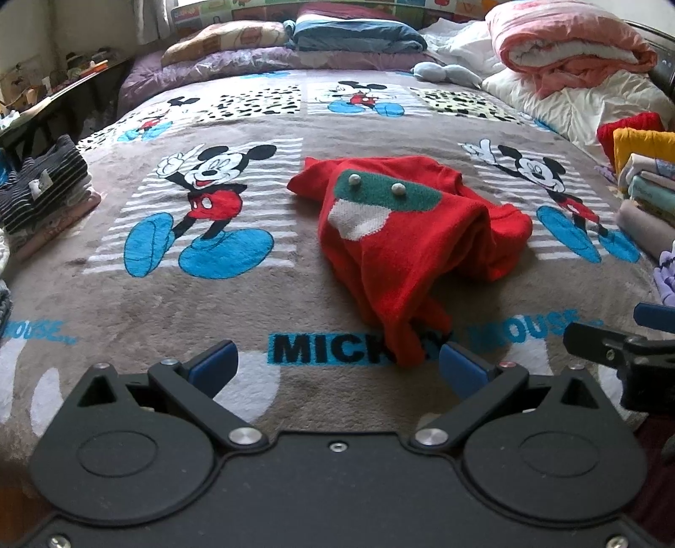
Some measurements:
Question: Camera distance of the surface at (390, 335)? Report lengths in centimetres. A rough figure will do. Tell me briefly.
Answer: The distance from the camera to the surface at (390, 335) is 24 centimetres.

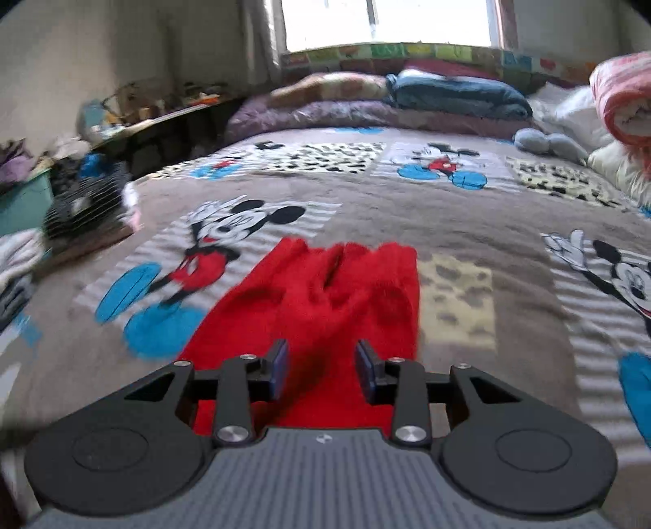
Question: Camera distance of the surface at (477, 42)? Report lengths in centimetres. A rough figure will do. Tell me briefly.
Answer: The distance from the camera to the surface at (477, 42) is 108 centimetres.

